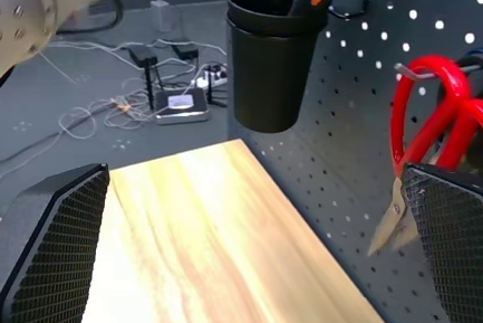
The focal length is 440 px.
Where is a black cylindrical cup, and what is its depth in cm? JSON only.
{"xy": [272, 41], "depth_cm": 31.6}
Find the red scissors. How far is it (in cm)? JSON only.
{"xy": [460, 111], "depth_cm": 20.7}
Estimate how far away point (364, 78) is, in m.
0.35
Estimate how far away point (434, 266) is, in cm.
9.2
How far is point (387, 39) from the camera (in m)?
0.32
